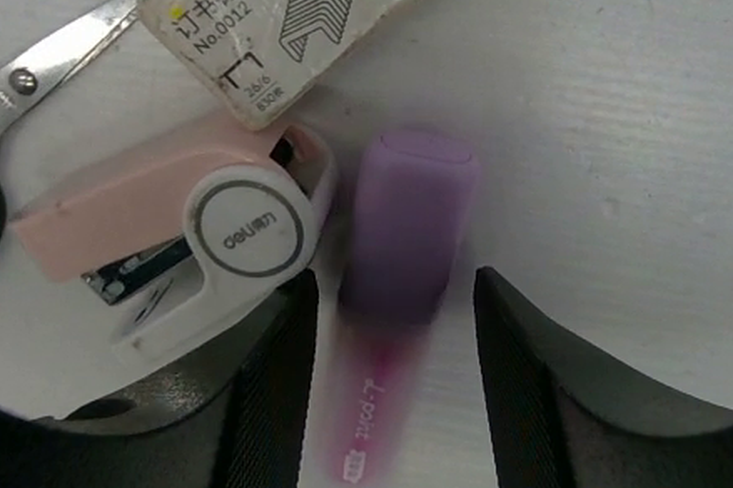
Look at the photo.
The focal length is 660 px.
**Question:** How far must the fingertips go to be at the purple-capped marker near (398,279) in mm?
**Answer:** Around 12 mm, I'd say.

